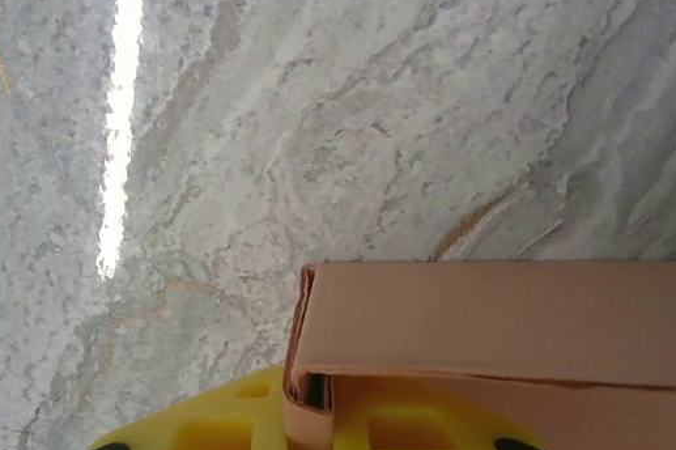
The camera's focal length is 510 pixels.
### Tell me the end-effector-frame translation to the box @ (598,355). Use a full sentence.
Using the gripper's own axes, the move from the fingertips to the box @ (598,355) is 1.5 in right, 1.0 in up and 0.7 in back.

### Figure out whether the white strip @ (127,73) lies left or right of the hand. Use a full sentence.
In the photo, the white strip @ (127,73) is found to the left of the gripper.

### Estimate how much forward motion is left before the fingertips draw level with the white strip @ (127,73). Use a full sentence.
Depth-wise, along the approach, the white strip @ (127,73) lies in front of the fingers by 1.0 in.

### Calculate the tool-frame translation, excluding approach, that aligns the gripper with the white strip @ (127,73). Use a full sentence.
Aligning the claw with the white strip @ (127,73) in gripper coordinates takes 1.3 in left and 2.0 in up.

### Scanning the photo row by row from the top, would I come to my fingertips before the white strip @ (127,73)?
No.

